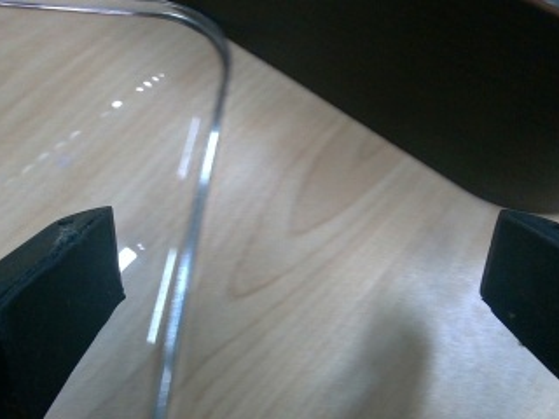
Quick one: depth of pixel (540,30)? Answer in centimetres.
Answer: 8.5 cm
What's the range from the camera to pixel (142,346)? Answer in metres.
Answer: 0.107 m
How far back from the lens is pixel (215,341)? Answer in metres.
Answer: 0.109 m
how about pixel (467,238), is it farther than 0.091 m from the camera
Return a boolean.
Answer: true
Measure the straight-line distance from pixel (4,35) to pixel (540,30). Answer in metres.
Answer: 0.199 m
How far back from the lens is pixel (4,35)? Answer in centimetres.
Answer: 16.2 cm
